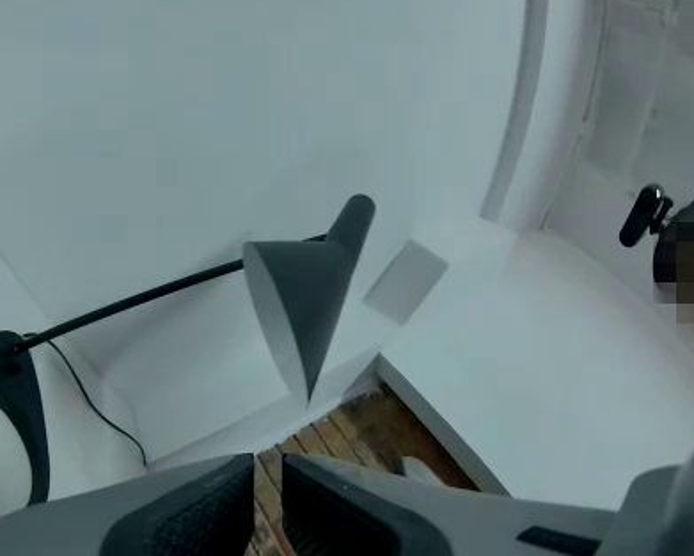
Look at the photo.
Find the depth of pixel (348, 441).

62.1 centimetres.

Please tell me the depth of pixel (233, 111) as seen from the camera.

31.8 centimetres.

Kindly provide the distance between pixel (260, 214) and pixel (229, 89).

19.1 centimetres.

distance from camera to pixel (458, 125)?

68.1 centimetres.

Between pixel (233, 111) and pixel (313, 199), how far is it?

20.7 centimetres.

